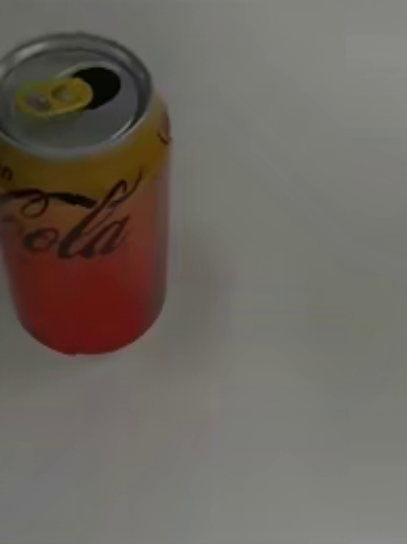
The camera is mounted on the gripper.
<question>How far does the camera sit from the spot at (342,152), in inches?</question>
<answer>16.3 inches.</answer>
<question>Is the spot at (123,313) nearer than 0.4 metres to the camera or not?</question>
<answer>Yes.</answer>
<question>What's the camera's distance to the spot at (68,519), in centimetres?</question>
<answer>29.9 centimetres.</answer>
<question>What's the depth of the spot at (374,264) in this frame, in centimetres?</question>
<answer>37.7 centimetres.</answer>
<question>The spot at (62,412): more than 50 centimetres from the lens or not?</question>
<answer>No.</answer>
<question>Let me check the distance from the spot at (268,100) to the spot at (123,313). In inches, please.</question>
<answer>6.6 inches.</answer>
